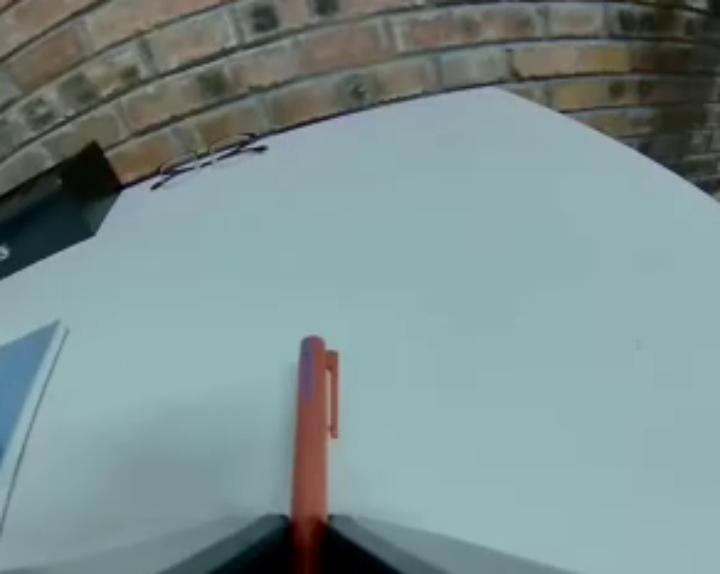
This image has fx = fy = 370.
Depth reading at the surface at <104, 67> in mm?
384

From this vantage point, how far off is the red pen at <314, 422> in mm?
124

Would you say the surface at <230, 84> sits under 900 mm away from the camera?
yes

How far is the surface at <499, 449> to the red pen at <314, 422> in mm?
75

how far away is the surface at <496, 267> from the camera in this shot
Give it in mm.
216

